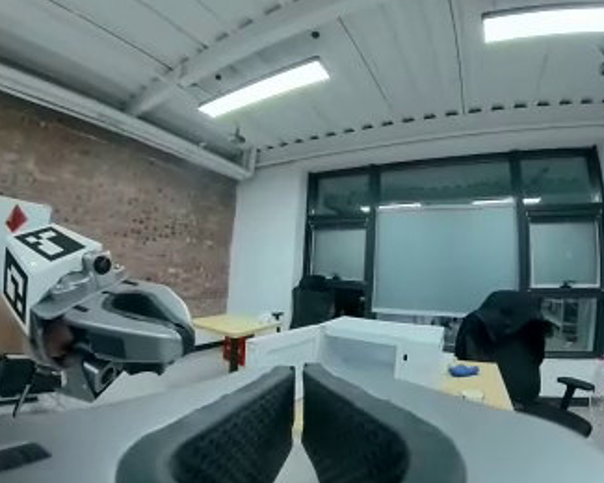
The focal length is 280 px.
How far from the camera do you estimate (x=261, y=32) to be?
161.0 cm

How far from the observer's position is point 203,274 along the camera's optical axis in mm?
3786

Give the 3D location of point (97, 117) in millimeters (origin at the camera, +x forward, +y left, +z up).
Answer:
(2267, 2013, 1198)

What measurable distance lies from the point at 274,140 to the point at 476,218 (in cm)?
276.4

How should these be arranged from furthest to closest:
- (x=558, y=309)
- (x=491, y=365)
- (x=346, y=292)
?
(x=346, y=292) → (x=558, y=309) → (x=491, y=365)

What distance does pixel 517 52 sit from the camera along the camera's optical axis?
1.634 meters

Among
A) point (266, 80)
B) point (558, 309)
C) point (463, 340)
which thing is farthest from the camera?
point (558, 309)

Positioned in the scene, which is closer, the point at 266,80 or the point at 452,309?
the point at 266,80

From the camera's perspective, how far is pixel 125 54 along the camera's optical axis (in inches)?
75.77

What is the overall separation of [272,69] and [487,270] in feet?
9.937

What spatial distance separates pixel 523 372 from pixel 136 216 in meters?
3.732

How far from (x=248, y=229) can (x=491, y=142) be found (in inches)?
131.55

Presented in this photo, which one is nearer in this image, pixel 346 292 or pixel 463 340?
pixel 463 340

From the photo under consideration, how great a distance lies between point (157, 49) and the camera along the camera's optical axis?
192.0 cm

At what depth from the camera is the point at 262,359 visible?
0.804m

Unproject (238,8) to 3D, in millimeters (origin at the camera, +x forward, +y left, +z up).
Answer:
(1567, 436, 1600)

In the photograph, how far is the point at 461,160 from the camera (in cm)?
306.3

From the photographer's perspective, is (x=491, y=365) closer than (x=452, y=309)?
Yes

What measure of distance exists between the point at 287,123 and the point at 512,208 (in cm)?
279.8

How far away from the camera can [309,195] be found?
13.213 feet

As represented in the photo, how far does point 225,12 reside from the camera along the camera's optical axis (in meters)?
1.591

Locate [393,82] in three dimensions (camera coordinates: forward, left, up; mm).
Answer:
(2312, -843, 1459)

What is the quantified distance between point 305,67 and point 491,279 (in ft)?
9.308
